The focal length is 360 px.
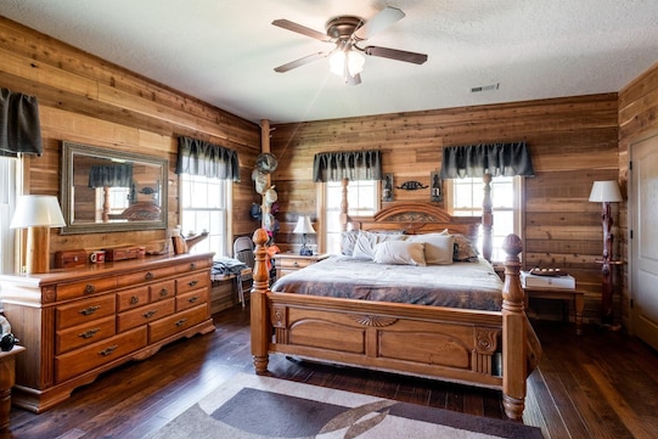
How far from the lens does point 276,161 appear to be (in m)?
5.66

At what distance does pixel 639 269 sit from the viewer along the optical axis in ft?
11.6

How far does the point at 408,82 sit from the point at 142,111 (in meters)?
2.81

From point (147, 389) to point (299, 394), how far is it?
116cm

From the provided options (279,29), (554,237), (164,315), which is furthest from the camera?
(554,237)

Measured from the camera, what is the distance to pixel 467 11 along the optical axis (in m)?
2.42

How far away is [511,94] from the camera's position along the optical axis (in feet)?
13.6

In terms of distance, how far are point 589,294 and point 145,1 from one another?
17.1ft

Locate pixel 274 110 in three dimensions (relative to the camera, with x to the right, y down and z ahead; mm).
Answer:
(-752, -1527, 4974)

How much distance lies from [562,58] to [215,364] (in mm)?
4166

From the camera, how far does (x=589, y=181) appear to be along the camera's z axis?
164 inches

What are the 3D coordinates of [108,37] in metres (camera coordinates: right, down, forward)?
(-1.74, -1.45, 2.88)

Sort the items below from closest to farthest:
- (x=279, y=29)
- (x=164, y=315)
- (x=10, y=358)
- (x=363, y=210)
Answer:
(x=10, y=358) < (x=279, y=29) < (x=164, y=315) < (x=363, y=210)

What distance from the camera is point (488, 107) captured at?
4.55 m

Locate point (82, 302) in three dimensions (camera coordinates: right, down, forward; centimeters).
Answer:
(-183, 61, 277)

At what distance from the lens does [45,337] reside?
8.37 ft

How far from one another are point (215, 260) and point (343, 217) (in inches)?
71.1

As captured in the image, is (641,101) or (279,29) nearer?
(279,29)

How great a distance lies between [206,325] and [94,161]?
6.45 ft

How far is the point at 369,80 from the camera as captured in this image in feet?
12.6

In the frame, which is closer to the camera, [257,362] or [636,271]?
[257,362]

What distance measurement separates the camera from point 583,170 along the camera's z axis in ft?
13.7

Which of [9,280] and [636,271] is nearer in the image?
[9,280]
